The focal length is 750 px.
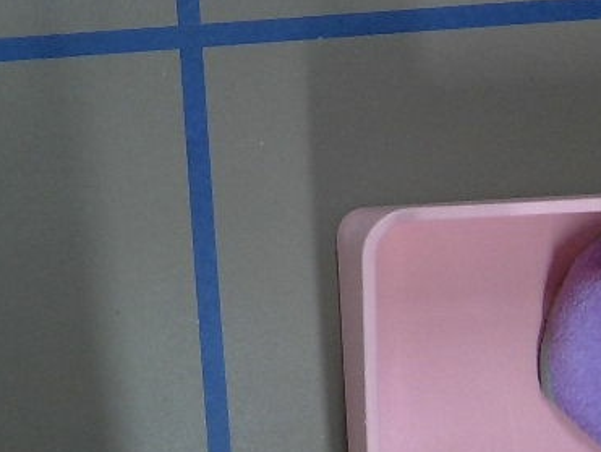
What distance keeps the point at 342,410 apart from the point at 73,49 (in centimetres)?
19.7

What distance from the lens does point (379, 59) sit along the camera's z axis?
327mm

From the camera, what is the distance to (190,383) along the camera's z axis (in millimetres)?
333

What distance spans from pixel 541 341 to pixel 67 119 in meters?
0.230

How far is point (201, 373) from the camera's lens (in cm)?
33.3

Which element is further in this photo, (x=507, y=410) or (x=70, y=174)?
(x=507, y=410)

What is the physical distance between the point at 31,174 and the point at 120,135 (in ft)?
0.138

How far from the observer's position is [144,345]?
1.079 feet

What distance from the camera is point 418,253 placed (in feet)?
1.101

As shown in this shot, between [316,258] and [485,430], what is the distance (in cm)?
10.6

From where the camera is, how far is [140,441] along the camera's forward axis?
0.334m

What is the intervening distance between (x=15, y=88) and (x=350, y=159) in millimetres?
149

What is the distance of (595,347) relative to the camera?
328 mm

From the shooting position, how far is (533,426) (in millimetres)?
351

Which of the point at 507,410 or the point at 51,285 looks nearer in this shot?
the point at 51,285

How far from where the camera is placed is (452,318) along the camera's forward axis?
341 mm

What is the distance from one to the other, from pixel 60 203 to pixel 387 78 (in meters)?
0.153

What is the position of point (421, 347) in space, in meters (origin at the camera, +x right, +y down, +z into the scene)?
(0.053, 0.053, 0.341)

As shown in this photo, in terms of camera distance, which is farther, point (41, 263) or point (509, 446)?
point (509, 446)

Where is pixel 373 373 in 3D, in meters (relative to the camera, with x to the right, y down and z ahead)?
(0.022, 0.044, 0.235)

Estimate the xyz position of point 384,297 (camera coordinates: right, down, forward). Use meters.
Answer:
(0.036, 0.031, 0.336)
